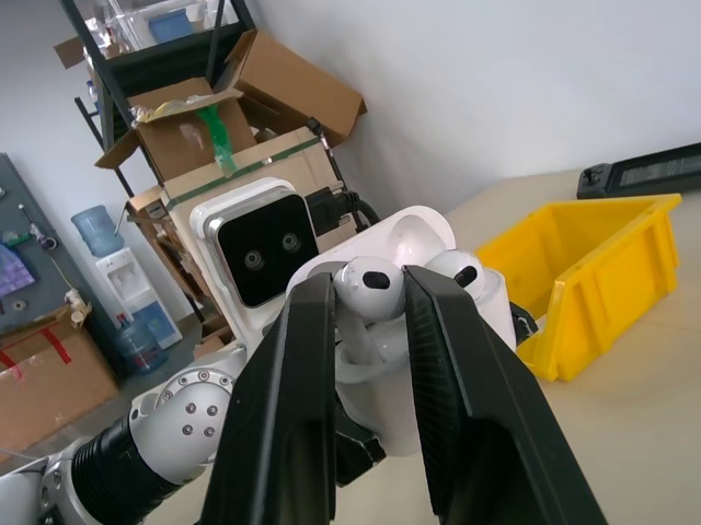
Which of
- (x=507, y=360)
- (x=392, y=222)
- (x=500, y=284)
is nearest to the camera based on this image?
(x=507, y=360)

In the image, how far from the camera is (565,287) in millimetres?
302

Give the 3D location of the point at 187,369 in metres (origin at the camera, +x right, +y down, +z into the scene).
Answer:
(-0.092, 0.063, 0.253)

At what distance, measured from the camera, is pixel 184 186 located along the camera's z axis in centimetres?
105.5

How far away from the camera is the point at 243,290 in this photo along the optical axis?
18.4 cm

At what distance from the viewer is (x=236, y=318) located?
19.5cm

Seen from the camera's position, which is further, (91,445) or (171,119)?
(171,119)

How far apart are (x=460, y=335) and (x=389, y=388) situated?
4.0 centimetres

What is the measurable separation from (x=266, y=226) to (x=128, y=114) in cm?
120.9

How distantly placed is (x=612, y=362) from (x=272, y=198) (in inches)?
11.53

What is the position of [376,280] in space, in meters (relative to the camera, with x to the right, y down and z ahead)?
(0.007, 0.004, 0.096)

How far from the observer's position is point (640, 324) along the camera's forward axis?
351mm

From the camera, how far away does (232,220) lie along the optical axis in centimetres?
17.5

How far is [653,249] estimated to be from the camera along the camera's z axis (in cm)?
35.1

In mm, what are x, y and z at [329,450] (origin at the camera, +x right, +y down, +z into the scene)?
(-2, 27, 61)

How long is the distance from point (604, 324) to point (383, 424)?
0.946ft

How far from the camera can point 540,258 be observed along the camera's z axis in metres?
0.450

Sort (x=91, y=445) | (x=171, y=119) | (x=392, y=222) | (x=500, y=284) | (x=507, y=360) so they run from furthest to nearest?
(x=171, y=119), (x=91, y=445), (x=392, y=222), (x=500, y=284), (x=507, y=360)

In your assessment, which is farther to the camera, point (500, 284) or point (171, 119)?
point (171, 119)

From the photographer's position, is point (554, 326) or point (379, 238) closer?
point (379, 238)

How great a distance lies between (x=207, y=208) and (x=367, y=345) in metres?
0.109

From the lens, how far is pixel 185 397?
24.2cm

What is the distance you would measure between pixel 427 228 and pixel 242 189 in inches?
3.26
